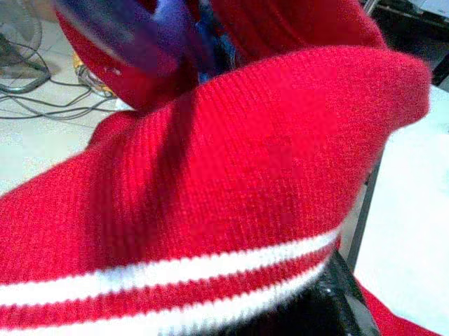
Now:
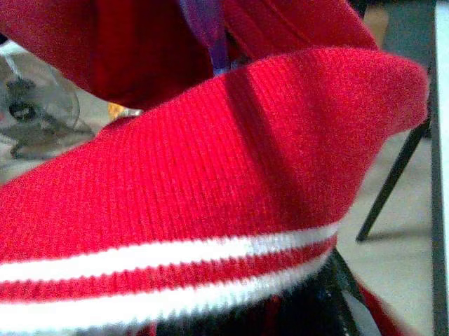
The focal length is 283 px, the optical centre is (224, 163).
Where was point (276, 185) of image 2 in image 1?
moved
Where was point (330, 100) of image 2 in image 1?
moved
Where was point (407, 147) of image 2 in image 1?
hidden
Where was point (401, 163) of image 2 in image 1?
hidden
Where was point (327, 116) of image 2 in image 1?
moved
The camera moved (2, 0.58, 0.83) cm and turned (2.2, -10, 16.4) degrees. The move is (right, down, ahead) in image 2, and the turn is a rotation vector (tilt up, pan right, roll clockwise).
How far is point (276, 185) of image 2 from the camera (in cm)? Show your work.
Same point in image 1: it moved, so can't triangulate
Depth by eye ≈ 5.5 cm
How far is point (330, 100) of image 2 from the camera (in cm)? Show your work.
Same point in image 1: it moved, so can't triangulate
Depth by eye ≈ 5.8 cm
